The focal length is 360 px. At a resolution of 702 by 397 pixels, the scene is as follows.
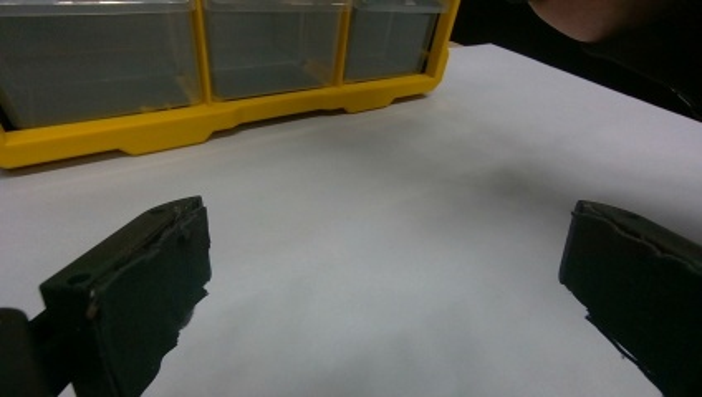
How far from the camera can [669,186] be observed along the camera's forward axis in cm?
32.7

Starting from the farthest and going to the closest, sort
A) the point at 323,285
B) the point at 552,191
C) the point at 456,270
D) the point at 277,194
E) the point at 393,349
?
the point at 552,191
the point at 277,194
the point at 456,270
the point at 323,285
the point at 393,349

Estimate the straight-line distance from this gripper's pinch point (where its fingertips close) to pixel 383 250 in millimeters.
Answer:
106

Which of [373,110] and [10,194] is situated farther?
[373,110]

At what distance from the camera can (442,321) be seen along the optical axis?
18.4 centimetres

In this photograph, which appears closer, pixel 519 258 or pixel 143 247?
pixel 143 247

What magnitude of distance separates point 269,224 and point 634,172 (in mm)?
344

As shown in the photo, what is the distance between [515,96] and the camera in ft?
1.494

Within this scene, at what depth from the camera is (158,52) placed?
0.238 meters

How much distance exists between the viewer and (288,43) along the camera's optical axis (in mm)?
288

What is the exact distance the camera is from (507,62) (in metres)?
0.576

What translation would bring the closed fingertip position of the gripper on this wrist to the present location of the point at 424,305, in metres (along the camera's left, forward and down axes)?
(-0.029, 0.076, 0.049)

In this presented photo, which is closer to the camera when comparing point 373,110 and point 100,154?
point 100,154

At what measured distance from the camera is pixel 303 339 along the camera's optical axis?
0.165 metres

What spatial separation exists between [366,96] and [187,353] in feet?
0.894

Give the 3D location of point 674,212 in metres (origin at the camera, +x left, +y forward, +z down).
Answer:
(-0.268, 0.295, 0.011)

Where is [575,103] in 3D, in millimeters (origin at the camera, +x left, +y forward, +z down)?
(-293, 466, -125)

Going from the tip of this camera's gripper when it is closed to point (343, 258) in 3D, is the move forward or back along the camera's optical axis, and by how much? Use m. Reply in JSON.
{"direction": "forward", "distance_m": 0.093}

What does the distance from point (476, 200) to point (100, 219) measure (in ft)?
0.805

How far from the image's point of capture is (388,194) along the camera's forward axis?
0.259m

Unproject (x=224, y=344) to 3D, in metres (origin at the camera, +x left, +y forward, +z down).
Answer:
(0.056, 0.158, 0.064)

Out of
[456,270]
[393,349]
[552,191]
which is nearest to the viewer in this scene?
[393,349]

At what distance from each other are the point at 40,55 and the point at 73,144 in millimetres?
53

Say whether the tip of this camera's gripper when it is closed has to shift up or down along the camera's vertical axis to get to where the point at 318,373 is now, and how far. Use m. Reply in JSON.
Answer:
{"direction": "down", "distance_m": 0.068}

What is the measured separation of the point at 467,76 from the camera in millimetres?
495

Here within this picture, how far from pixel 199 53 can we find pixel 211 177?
0.289 ft

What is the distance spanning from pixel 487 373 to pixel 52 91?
0.954ft
